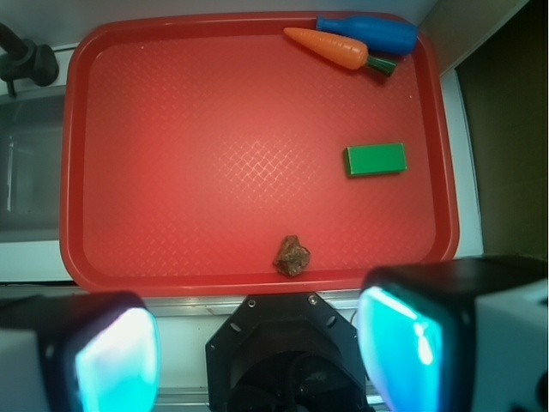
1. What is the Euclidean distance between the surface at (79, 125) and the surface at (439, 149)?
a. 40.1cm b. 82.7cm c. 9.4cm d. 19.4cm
a
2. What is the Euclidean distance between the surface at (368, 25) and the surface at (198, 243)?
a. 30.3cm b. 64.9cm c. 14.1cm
a
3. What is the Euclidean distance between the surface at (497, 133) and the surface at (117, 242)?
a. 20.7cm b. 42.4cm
b
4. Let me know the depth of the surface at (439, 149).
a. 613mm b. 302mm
b
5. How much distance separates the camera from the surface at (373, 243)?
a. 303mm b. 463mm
a
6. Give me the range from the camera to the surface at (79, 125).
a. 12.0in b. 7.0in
a
